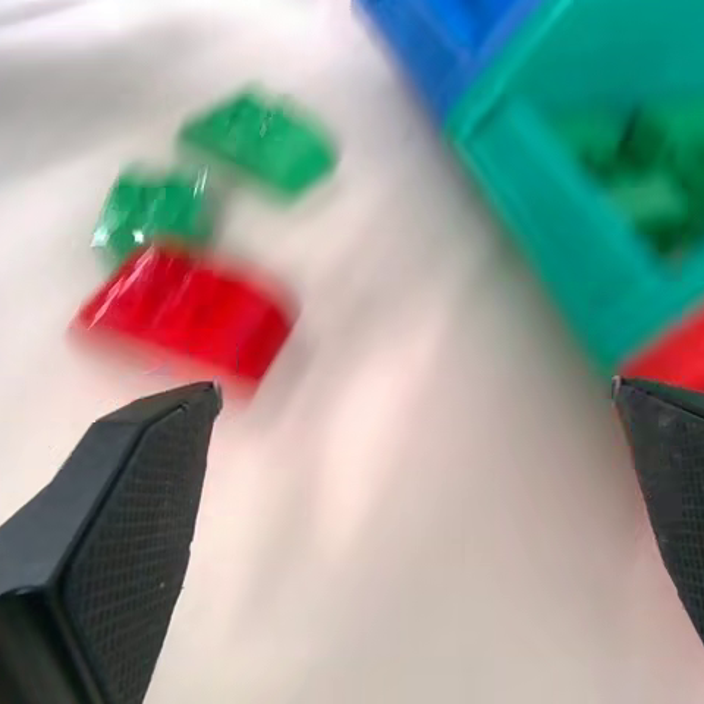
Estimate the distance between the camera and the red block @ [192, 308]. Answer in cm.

17.2

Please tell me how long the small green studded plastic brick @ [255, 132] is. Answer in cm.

5.5

